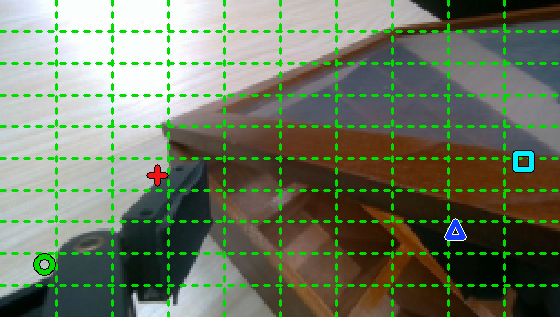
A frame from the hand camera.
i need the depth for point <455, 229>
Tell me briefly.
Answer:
61mm.
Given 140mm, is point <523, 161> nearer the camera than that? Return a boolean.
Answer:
true
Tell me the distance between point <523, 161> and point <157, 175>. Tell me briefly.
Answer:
About 198mm apart.
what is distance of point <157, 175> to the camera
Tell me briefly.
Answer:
Somewhere near 203mm.
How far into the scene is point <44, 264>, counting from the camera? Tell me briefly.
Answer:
156mm.
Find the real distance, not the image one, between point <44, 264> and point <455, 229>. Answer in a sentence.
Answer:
I get 196mm.
